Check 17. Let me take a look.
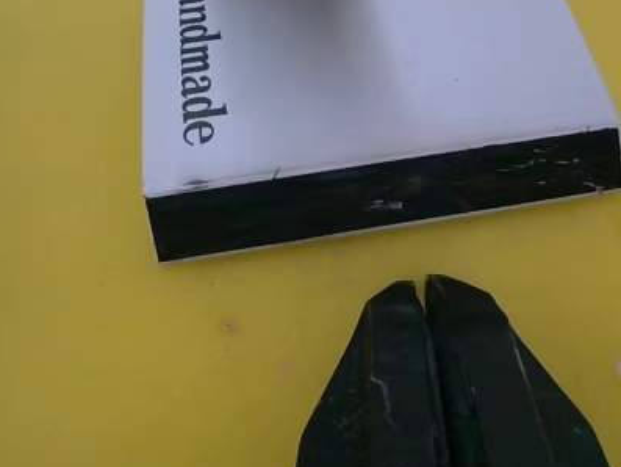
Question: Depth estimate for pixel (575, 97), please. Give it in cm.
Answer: About 10.7 cm.

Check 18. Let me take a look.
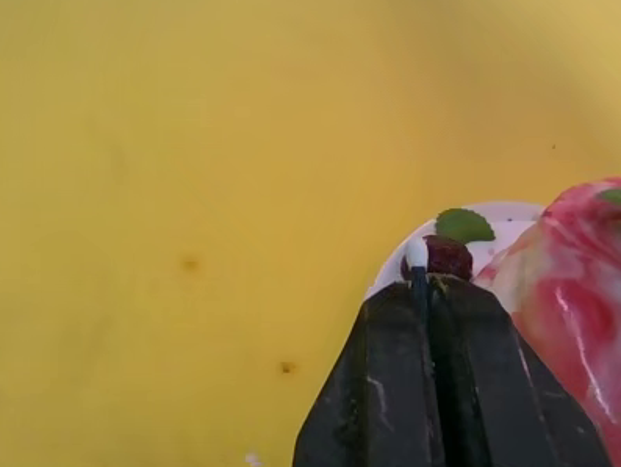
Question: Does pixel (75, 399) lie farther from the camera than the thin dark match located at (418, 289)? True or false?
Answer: True.

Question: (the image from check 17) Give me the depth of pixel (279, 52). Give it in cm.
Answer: About 11.7 cm.

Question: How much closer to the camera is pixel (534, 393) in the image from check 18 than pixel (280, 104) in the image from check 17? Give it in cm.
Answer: 4.5 cm.

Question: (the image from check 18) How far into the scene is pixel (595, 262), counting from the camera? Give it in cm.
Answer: About 12.5 cm.

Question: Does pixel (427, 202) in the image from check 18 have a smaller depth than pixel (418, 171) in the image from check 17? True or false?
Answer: False.

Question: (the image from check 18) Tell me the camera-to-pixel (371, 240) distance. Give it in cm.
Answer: About 19.4 cm.

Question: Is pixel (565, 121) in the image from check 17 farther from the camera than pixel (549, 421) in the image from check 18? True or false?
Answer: True.

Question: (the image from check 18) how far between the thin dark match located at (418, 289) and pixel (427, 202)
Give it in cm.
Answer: About 12.1 cm.

